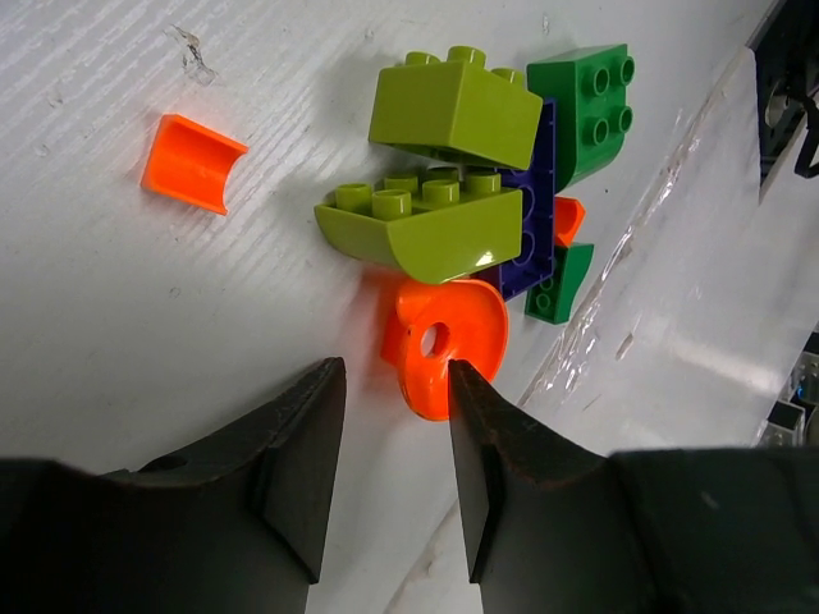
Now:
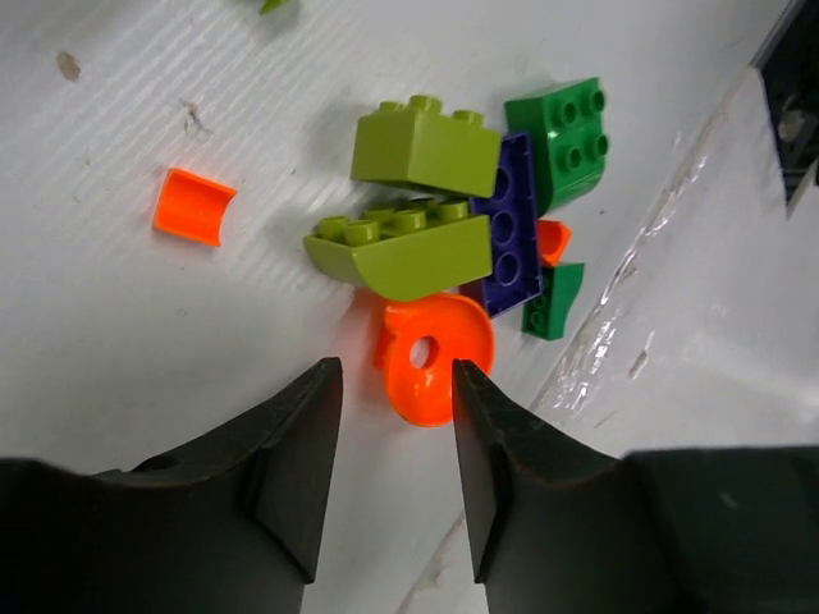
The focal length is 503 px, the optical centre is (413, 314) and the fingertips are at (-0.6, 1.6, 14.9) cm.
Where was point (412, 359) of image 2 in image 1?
[422, 348]
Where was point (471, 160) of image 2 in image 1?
[513, 126]
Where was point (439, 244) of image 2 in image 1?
[474, 221]
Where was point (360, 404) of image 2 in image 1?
[363, 398]
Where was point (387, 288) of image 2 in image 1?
[418, 269]
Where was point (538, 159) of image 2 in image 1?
[561, 130]
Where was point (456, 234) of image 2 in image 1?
[491, 210]
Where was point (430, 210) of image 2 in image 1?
[460, 181]
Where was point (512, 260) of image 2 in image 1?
[528, 239]
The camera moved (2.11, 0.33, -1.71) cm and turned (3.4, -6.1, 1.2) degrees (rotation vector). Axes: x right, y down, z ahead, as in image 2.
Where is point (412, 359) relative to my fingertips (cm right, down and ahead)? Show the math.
Match in image 1: (422, 348)
Lens distortion: small
With the camera's turn undone = (422, 348) rotated by (-3.4, 6.1, -1.2) degrees = (477, 378)
Disparity in x = 477 − 412 = 65 px
Pixels from centre = 477 − 413 = 64 px
Depth = (focal length × move right − pixels from centre × move ahead) / disparity = (503 × 2.11 − 64 × (-1.71)) / 65 = (1061.33 − (-109.44)) / 65 = 1170.77 / 65 = 18.0 cm
Right of the camera = (x − centre x) × depth / focal length = (412 − 413) × 18.0 / 503 = 0.0 cm
Down from the camera = (y − centre y) × depth / focal length = (359 − 314) × 18.0 / 503 = 1.6 cm
Offset = (right, down, depth) − fingertips = (0.0, 1.6, 18.0) − (-0.6, 1.6, 14.9) = (0.6, 0.0, 3.1) cm
Would the fingertips close on that exact spot? no
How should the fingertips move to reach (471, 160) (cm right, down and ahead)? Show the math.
Match in image 1: (513, 126)
Lens distortion: small
With the camera's turn undone = (513, 126) rotated by (-3.4, 6.1, -1.2) degrees = (564, 152)
Disparity in x = 564 − 471 = 93 px
Pixels from centre = 564 − 413 = 151 px
Depth = (focal length × move right − pixels from centre × move ahead) / disparity = (503 × 2.11 − 151 × (-1.71)) / 93 = (1061.33 − (-258.21)) / 93 = 1319.54 / 93 = 14.2 cm
Right of the camera = (x − centre x) × depth / focal length = (471 − 413) × 14.2 / 503 = 1.6 cm
Down from the camera = (y − centre y) × depth / focal length = (160 − 314) × 14.2 / 503 = -4.3 cm
Offset = (right, down, depth) − fingertips = (1.6, -4.3, 14.2) − (-0.6, 1.6, 14.9) = (2.2, -5.9, -0.7) cm
Would the fingertips close on that exact spot? no
